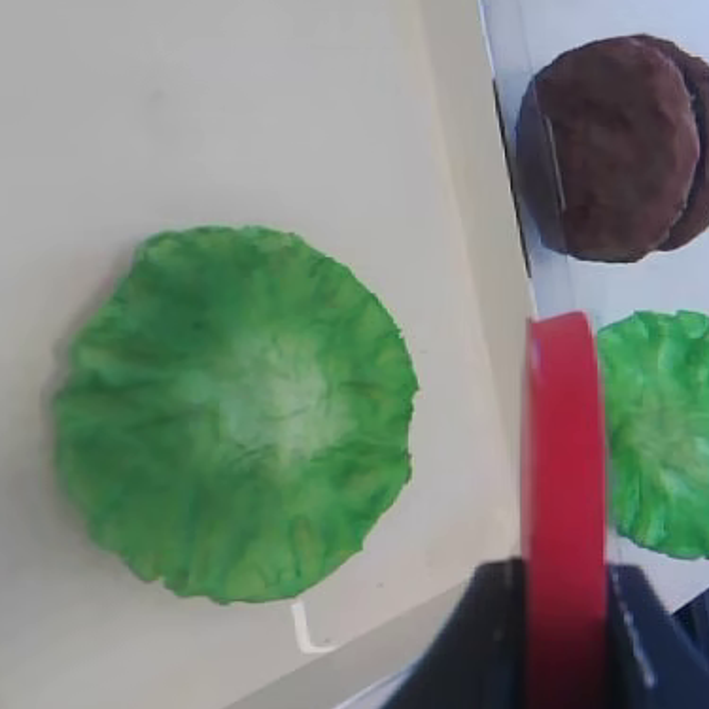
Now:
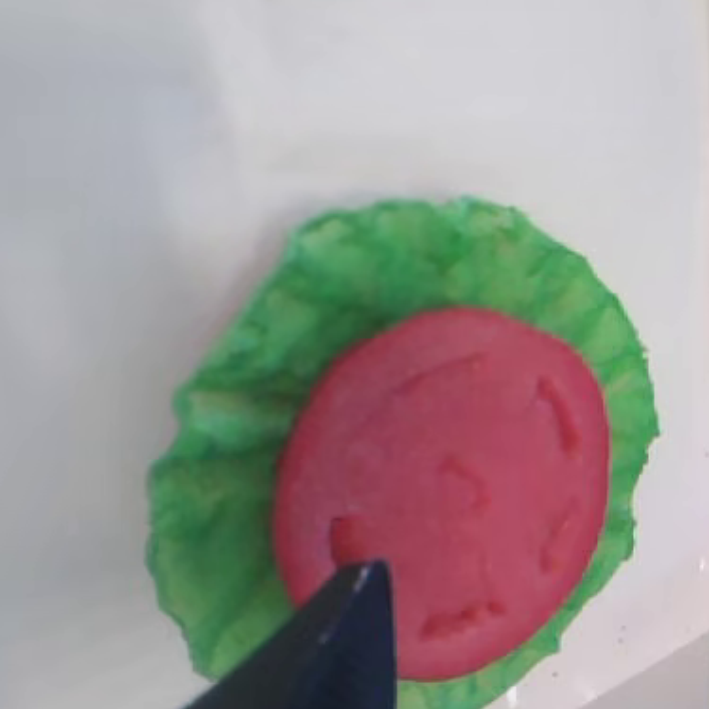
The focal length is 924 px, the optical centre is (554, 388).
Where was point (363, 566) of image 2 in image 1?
on the gripper
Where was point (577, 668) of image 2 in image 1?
[393, 587]
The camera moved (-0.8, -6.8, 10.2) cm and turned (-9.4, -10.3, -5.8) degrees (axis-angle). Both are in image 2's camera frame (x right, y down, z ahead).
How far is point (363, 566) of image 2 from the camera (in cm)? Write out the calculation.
In image 1: it moves with the camera, so can't triangulate
Estimated depth ≈ 11.6 cm
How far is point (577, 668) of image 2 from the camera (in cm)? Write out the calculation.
In image 1: (393, 587)
Lens distortion: small
With the camera's turn undone = (393, 587) rotated by (9.4, 10.3, 5.8) degrees = (551, 422)
Shift in y = 422 − 668 = -246 px
Pixels from centre = 422 − 388 = 34 px
Depth = (focal length × move down − pixels from centre × move ahead) / shift = (924 × (-6.8) − 34 × 10.2) / (-246) = (-6283.2 − 346.8) / (-246) = -6630 / (-246) = 27.0 cm
